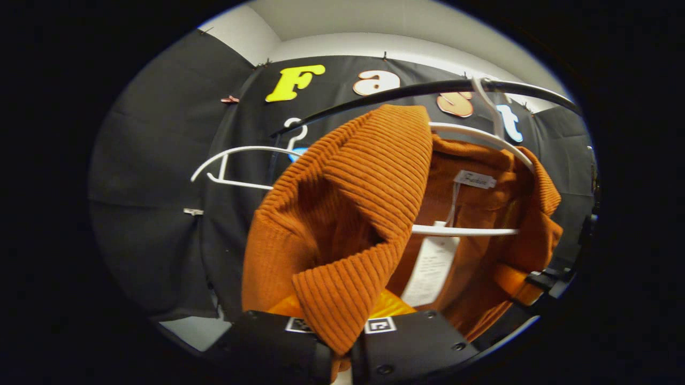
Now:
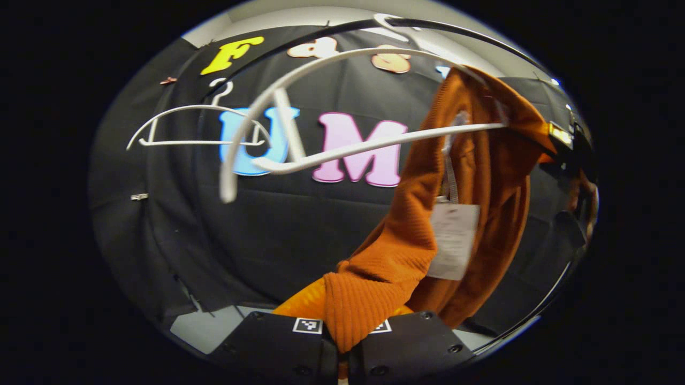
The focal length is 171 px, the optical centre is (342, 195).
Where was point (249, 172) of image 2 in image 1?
hidden
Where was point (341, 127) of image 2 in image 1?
hidden
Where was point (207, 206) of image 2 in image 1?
hidden
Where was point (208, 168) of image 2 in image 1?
hidden
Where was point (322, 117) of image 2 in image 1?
hidden
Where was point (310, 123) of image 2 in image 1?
hidden
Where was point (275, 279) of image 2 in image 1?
hidden
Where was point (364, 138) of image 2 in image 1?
hidden
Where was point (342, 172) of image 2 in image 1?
hidden
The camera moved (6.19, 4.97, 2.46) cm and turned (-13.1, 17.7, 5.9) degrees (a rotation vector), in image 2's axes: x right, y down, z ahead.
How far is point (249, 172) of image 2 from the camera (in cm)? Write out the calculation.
In image 1: hidden, so can't triangulate
Estimated depth: about 56.3 cm
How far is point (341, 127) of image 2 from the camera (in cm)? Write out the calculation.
In image 1: hidden, so can't triangulate
Estimated depth: about 59.3 cm
